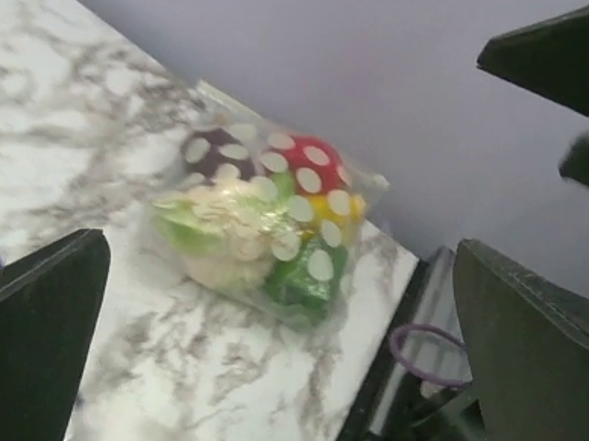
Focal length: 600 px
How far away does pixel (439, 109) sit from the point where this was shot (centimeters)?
68.6
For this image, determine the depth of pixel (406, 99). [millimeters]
696
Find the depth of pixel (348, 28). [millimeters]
674
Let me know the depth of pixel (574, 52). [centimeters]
24.0
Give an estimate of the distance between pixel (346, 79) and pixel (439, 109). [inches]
4.6
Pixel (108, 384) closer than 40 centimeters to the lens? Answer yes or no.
No.
